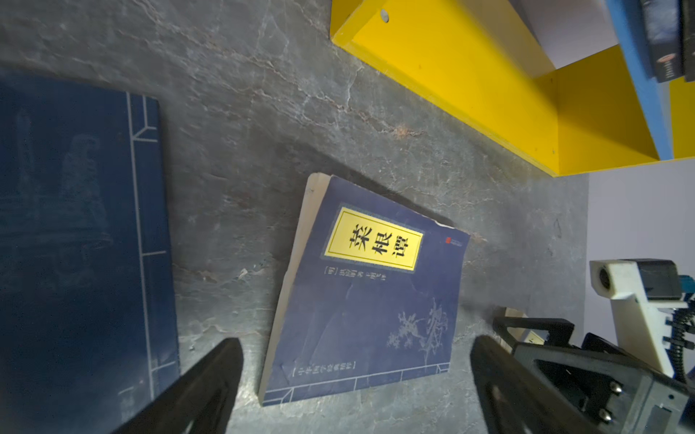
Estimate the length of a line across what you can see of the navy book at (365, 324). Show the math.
Physical span ≈ 13.1 cm
Opposite edges: (351, 391), (392, 202)
Span in pixels = √((392 - 351)² + (391 - 202)²) = 193 px
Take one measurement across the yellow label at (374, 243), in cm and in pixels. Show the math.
Physical span ≈ 3.1 cm
Opposite edges: (368, 263), (383, 220)
Span in pixels = √((383 - 368)² + (263 - 220)²) = 46 px
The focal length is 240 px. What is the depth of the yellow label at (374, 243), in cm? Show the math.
Depth = focal length · physical span / span in pixels = 240 · 3.1 / 46 = 16.2 cm
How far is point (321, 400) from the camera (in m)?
0.17
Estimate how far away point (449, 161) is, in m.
0.27
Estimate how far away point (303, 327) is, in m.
0.15
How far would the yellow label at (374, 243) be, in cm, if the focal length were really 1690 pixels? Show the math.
Depth = focal length · physical span / span in pixels = 1690 · 3.1 / 46 = 113.9 cm
